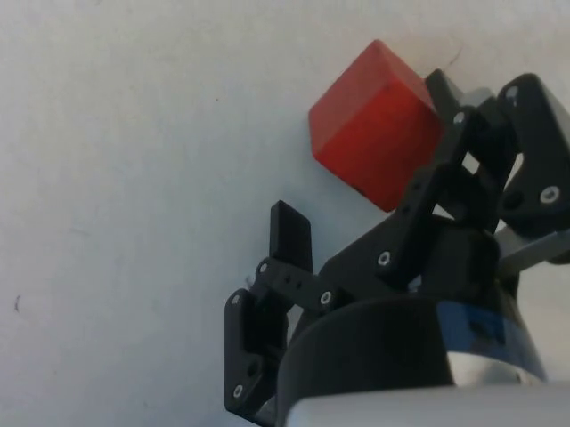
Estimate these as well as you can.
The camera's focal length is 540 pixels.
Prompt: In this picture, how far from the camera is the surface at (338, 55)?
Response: ~26cm

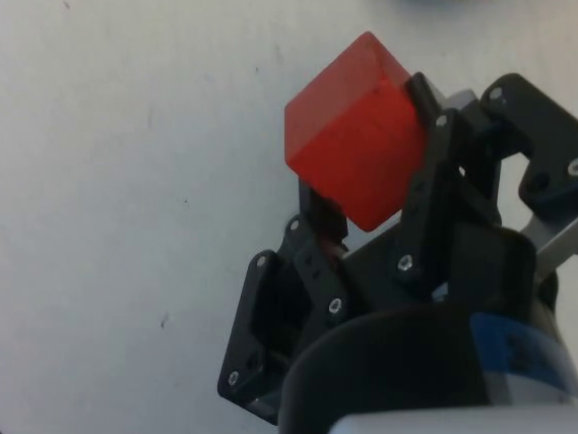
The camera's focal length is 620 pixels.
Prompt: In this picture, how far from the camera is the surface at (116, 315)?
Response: ~51cm

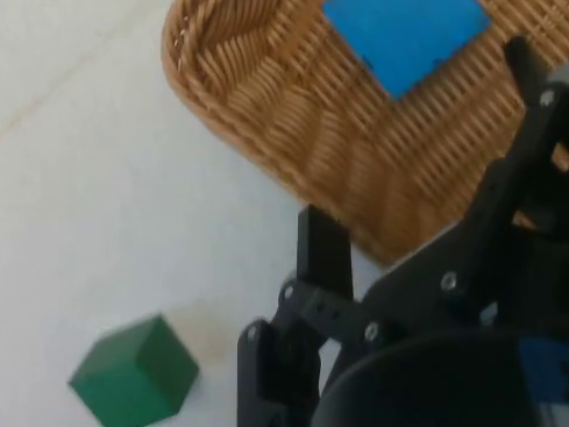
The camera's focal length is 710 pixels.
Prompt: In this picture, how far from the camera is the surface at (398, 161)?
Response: ~37cm

